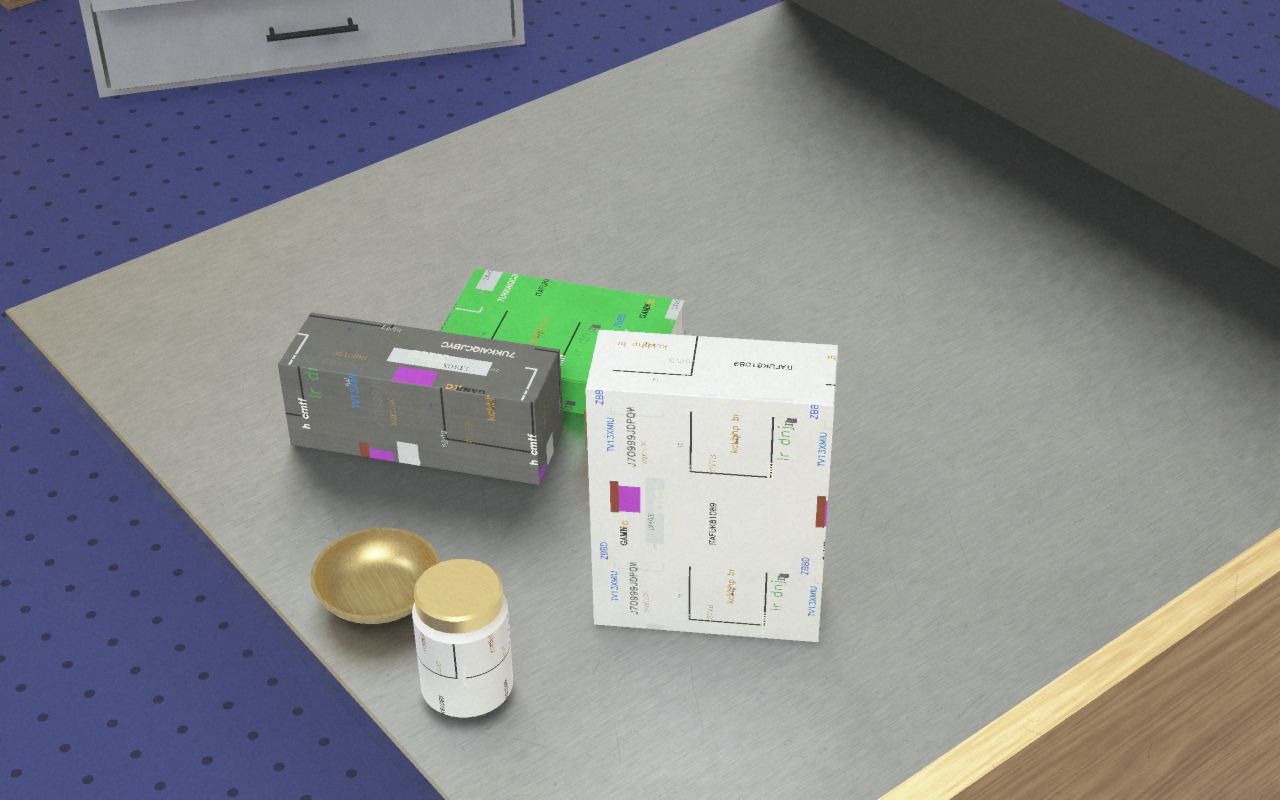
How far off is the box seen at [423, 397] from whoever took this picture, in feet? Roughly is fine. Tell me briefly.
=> Estimated at 5 feet.
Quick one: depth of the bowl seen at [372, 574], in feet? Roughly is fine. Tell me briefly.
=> 5 feet from the camera.
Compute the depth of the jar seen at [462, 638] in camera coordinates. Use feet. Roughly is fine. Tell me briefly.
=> I'd say 4 feet.
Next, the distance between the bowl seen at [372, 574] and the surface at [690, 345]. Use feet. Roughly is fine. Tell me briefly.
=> Close to 1 foot.
